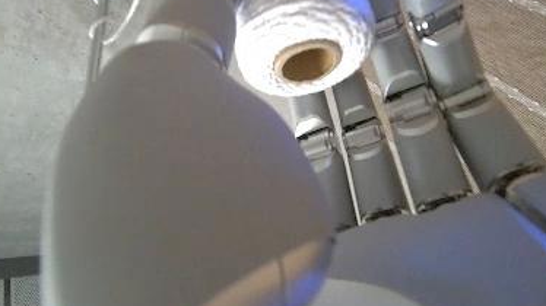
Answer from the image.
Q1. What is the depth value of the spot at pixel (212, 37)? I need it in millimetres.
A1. 84

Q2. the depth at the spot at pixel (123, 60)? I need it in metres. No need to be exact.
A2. 0.07

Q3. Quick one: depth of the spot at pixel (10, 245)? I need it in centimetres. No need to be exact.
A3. 114

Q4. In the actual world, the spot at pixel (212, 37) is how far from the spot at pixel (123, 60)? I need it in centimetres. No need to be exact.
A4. 3

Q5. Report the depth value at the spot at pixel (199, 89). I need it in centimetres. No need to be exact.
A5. 6

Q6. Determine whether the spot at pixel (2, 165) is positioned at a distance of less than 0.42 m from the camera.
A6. No.

